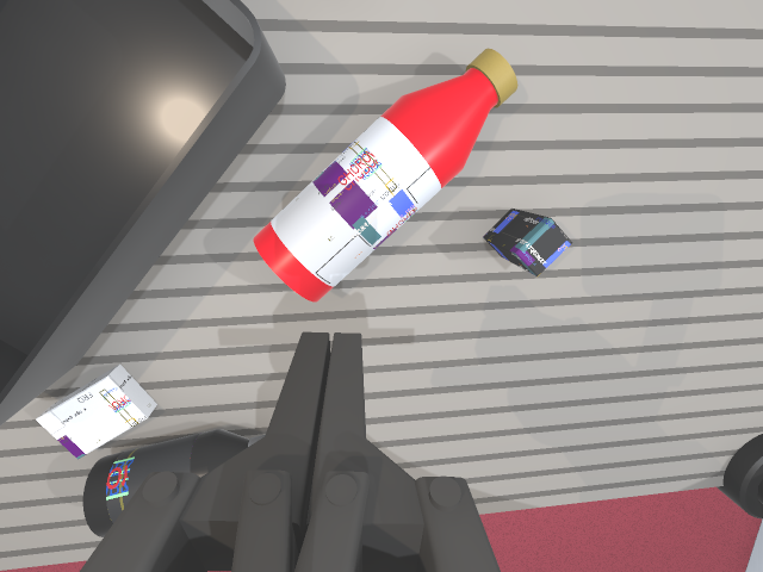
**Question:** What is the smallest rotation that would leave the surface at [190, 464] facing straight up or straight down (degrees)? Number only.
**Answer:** 51

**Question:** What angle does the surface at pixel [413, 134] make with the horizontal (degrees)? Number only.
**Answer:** 21

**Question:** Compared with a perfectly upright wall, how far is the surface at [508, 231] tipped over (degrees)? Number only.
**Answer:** 0

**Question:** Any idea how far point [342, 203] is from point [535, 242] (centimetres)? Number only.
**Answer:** 11.7

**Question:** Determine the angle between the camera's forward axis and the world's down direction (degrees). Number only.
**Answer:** 18

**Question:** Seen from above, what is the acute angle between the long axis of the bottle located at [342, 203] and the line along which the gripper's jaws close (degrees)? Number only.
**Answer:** 43

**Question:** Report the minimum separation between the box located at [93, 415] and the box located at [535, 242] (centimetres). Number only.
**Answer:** 27.2

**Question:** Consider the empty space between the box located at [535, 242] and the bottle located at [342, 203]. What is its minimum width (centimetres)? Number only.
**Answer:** 5.3

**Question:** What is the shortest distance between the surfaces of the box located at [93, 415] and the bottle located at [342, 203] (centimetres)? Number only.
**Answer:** 14.3

